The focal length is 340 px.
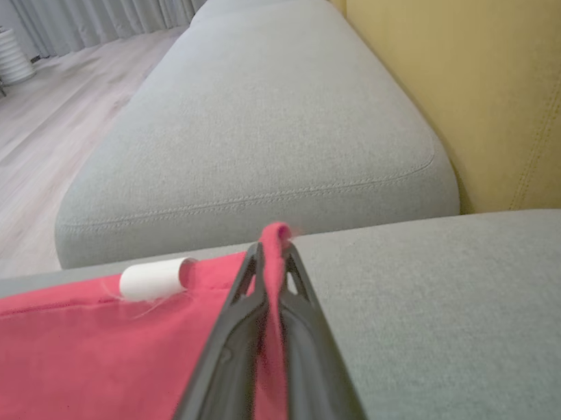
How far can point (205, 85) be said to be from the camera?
2.052ft

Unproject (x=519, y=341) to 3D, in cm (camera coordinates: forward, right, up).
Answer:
(19.4, 13.9, -7.7)

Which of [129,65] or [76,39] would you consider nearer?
[129,65]

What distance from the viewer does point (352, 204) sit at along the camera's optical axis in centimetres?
40.0

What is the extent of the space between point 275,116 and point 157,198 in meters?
0.20

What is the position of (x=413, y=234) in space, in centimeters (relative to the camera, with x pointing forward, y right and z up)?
(29.1, 11.3, -2.1)

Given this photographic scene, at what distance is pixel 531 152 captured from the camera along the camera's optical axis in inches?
13.72

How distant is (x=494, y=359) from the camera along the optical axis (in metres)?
0.19

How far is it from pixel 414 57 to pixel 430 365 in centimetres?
52.6

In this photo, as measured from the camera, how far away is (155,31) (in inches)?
121.69

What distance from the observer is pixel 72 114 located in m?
1.78

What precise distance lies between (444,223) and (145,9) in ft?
11.47

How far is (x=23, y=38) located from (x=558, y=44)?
13.149ft

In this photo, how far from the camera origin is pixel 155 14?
3.03 m

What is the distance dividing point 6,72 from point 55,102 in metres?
1.00

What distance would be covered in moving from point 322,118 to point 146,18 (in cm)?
326.8

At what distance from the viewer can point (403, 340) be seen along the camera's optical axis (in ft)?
0.67

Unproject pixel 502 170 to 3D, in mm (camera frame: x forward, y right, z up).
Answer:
(383, 247, 44)

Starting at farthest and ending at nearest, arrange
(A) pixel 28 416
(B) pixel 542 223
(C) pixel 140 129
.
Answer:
(C) pixel 140 129 → (B) pixel 542 223 → (A) pixel 28 416

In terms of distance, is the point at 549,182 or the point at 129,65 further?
the point at 129,65

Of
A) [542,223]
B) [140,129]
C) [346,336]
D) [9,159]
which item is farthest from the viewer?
[9,159]

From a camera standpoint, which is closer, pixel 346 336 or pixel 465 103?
pixel 346 336

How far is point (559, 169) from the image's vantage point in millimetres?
342
